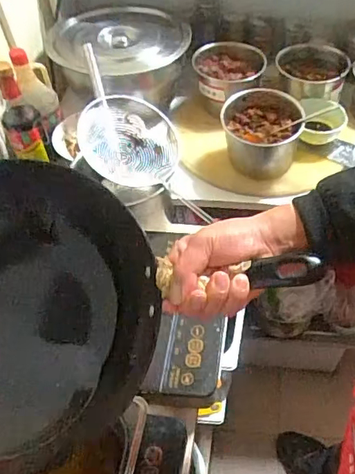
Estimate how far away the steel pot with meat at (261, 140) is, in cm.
96.7
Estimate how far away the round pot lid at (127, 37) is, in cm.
105.1
